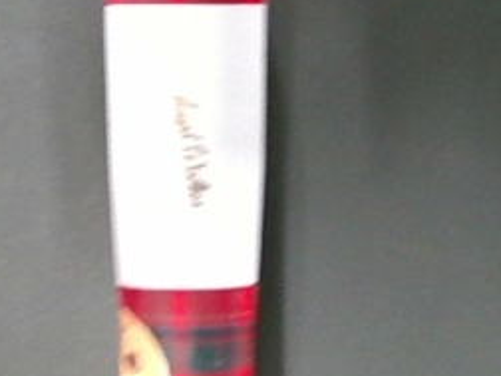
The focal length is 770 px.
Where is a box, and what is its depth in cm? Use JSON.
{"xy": [187, 271], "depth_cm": 19.7}
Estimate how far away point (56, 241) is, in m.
0.287
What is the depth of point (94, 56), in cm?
27.3
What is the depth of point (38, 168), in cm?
28.1
